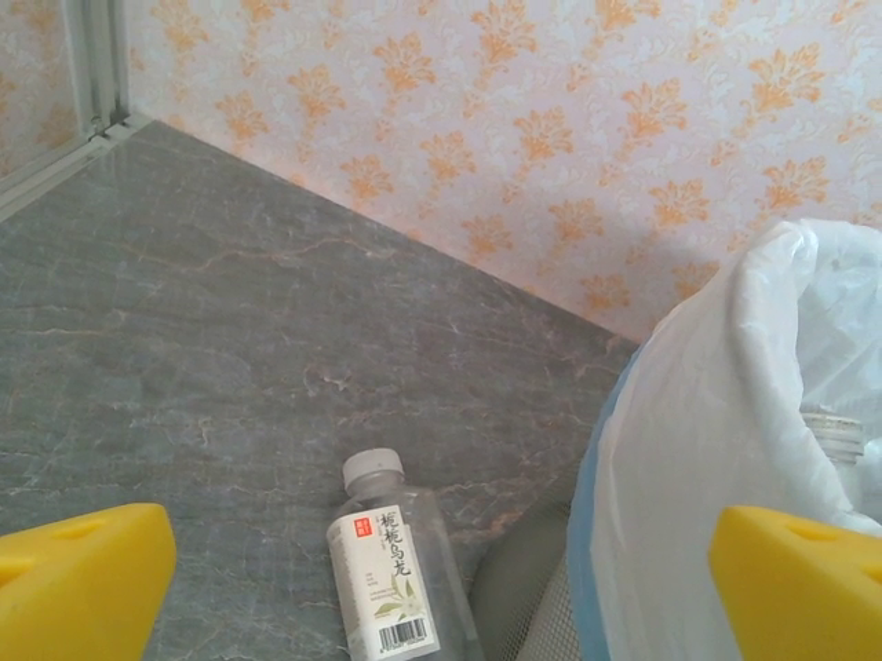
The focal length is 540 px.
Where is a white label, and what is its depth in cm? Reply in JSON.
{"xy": [381, 588], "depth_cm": 30.6}
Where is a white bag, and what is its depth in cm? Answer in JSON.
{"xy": [706, 434], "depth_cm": 17.4}
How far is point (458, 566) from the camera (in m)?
0.378
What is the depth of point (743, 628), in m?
0.086
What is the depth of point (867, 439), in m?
0.316
